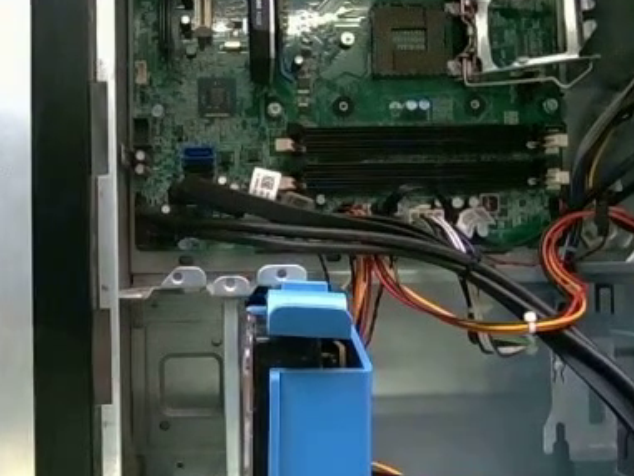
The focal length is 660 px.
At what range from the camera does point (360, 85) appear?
14.87 inches

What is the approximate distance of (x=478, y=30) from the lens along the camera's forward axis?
379 mm

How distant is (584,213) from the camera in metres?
0.351

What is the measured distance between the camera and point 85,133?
0.208 m

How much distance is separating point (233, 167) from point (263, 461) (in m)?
0.255

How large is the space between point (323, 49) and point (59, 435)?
259 mm

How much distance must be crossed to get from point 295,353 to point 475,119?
28.3cm

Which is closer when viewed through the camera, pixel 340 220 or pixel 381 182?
pixel 340 220

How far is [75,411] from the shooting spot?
7.99 inches

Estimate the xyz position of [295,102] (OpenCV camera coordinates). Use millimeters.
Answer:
(-13, -76, 374)

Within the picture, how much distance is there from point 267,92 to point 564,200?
17.6 centimetres

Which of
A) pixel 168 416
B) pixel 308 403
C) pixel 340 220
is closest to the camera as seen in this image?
pixel 308 403

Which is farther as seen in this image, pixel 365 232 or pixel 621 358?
pixel 621 358

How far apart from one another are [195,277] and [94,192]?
45 millimetres

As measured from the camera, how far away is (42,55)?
8.18 inches

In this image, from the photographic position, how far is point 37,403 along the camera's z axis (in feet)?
0.663

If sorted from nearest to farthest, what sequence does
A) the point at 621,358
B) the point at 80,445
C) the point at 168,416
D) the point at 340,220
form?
the point at 80,445 < the point at 340,220 < the point at 621,358 < the point at 168,416

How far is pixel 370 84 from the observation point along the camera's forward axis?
0.378 meters

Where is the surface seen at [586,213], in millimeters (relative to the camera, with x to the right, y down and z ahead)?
(137, -12, 351)

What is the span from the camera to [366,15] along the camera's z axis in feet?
1.249

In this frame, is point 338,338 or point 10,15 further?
point 10,15

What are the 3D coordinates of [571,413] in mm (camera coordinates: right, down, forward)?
(126, 87, 337)

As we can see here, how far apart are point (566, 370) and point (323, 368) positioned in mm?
247
